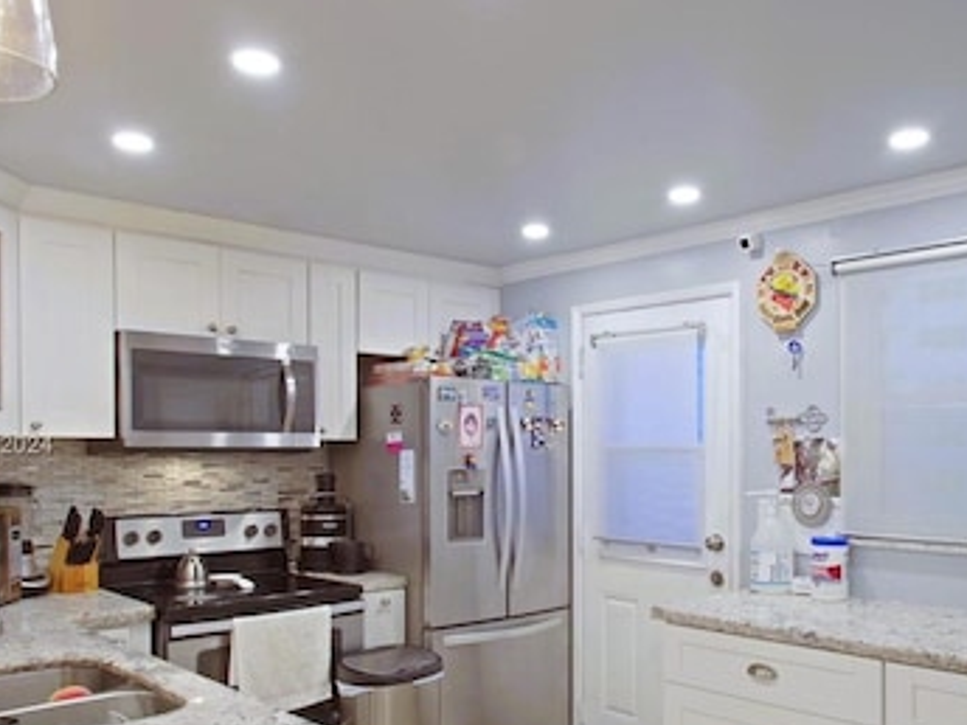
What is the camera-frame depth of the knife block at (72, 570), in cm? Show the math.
Edge pixels: (62, 537), (62, 594)
Physical span across the line of sight ≈ 20.1 cm
Span in the image = 594 - 537 = 57 px
Focal length ≈ 890 px
Depth = focal length · physical span / span in the image = 890 · 20.1 / 57 = 313.8 cm
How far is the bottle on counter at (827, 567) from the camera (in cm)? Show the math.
Edge pixels: (829, 534), (830, 600)
Physical span across the line of sight ≈ 22.5 cm
Span in the image = √((830 - 829)² + (600 - 534)²) = 66 px
Depth = focal length · physical span / span in the image = 890 · 22.5 / 66 = 303.4 cm
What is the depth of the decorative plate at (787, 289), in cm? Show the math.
Edge pixels: (786, 250), (786, 339)
Physical span across the line of sight ≈ 33.0 cm
Span in the image = 339 - 250 = 89 px
Depth = focal length · physical span / span in the image = 890 · 33.0 / 89 = 330.0 cm
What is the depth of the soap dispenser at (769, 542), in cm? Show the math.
Edge pixels: (771, 493), (771, 591)
Physical span across the line of sight ≈ 36.1 cm
Span in the image = 591 - 493 = 98 px
Depth = focal length · physical span / span in the image = 890 · 36.1 / 98 = 327.8 cm
